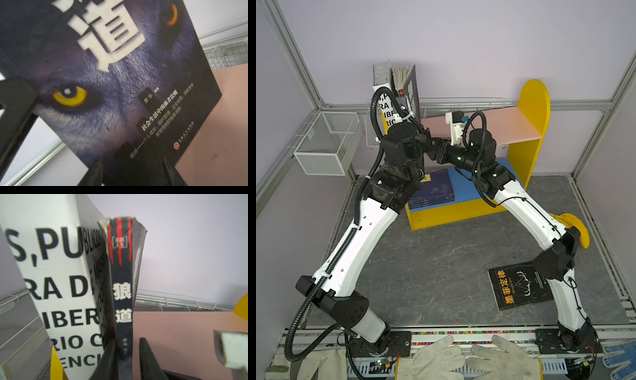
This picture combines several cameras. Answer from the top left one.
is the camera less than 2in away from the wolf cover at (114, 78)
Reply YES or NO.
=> NO
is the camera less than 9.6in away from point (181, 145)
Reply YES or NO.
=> YES
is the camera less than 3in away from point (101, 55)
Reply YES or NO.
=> NO
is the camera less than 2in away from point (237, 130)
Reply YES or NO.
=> NO
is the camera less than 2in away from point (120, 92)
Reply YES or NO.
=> NO
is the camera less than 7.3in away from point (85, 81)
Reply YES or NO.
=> YES
